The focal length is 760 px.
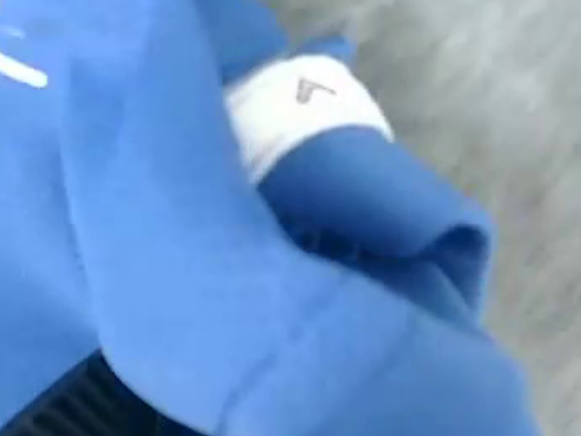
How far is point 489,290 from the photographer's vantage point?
16.2 centimetres

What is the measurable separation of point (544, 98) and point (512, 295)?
0.04 metres

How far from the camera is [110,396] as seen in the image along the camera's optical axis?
10.6 centimetres

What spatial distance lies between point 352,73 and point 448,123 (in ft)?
0.07

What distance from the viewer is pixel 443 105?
0.468 ft

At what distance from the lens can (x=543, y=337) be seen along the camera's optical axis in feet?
0.56

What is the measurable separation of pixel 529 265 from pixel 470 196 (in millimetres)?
23

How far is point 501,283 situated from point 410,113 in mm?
44

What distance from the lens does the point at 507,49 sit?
0.460 ft

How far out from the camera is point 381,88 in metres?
0.14

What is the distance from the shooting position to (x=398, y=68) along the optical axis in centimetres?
13.8

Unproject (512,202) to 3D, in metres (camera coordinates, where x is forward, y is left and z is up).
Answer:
(0.155, -0.045, 0.003)

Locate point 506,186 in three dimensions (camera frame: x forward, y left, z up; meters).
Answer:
(0.153, -0.043, 0.006)

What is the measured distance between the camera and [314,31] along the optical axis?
132 mm

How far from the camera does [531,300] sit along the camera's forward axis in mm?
166

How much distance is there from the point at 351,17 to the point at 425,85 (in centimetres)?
1.9

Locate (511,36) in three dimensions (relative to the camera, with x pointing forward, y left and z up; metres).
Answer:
(0.139, -0.040, 0.033)
